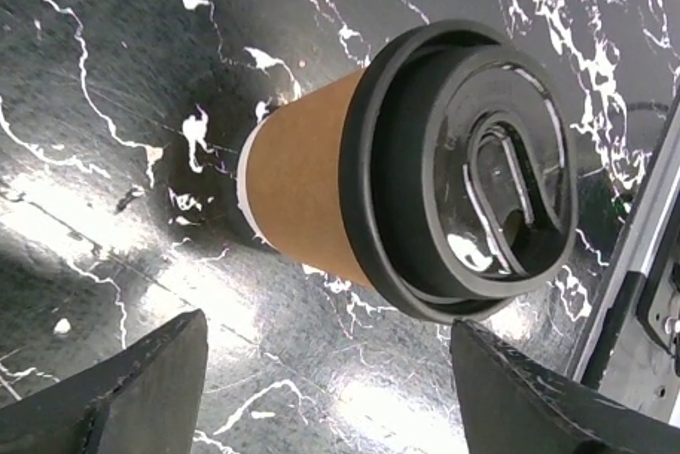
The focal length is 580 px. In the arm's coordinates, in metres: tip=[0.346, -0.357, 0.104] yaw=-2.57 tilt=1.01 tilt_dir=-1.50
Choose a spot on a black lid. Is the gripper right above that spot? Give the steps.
Black lid: at (459, 179)
Where the gripper would land: (191, 298)
Error right in the picture ~ 0.028 m
Error up in the picture ~ 0.039 m
Picture right, in the arm's axes = (cos(yaw), sin(yaw)) = (cos(-2.57), sin(-2.57)) = (-0.841, -0.541)
Picture up, in the arm's axes = (-sin(yaw), cos(yaw)) = (0.541, -0.841)
Move = error right * picture right + error up * picture up = 0.028 * (-0.841, -0.541) + 0.039 * (0.541, -0.841) = (-0.002, -0.048) m
Target = tip + move = (0.346, -0.357) + (-0.002, -0.048) = (0.344, -0.405) m
Distance to move = sqrt((-0.002)**2 + (-0.048)**2) = 0.048 m
Lined up (within 0.02 m)? 0.048 >= 0.02, so no
